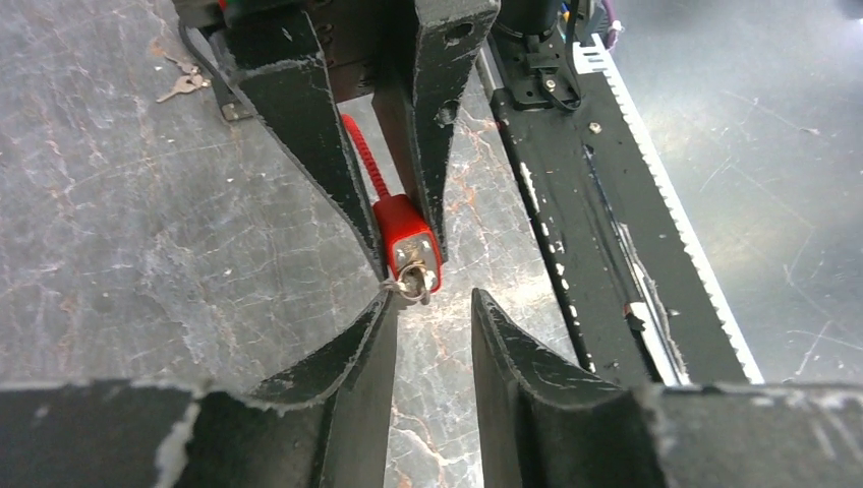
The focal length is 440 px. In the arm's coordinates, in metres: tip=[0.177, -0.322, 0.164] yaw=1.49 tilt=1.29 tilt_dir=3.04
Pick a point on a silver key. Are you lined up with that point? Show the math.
Silver key: at (184, 86)
Where the gripper would land if lowered straight down: (416, 366)
Gap right in the image ≈ -0.188 m
Gap up in the image ≈ 0.214 m
Image right, in the arm's axes = (cos(yaw), sin(yaw)) = (cos(1.49), sin(1.49)) = (0.081, 0.997)
Image up, in the arm's axes = (-sin(yaw), cos(yaw)) = (-0.997, 0.081)
Move = gap right × image right + gap up × image up = -0.188 × (0.081, 0.997) + 0.214 × (-0.997, 0.081) = (-0.229, -0.170) m
New position = tip + move = (0.177, -0.322) + (-0.229, -0.170) = (-0.052, -0.492) m
Length of the move = √((-0.229)² + (-0.170)²) = 0.285 m
Lined up (within 0.02 m)? 0.285 ≥ 0.02, so no
